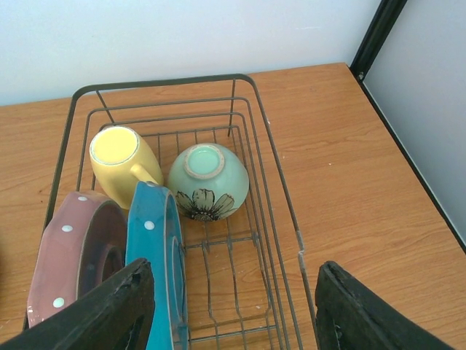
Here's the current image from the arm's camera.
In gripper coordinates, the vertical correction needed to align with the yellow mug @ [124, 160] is 62 millimetres down.
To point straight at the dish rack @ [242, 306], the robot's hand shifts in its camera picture down.
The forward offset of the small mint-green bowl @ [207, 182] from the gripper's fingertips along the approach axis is 241 millimetres.
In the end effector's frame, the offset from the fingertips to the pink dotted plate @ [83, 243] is 116 millimetres to the left, 73 millimetres down and 94 millimetres forward.
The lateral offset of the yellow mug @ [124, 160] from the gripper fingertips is 126 millimetres to the left.
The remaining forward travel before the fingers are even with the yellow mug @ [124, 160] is 217 millimetres.
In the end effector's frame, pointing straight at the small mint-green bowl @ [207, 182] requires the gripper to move down.
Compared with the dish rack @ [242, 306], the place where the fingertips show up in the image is higher.
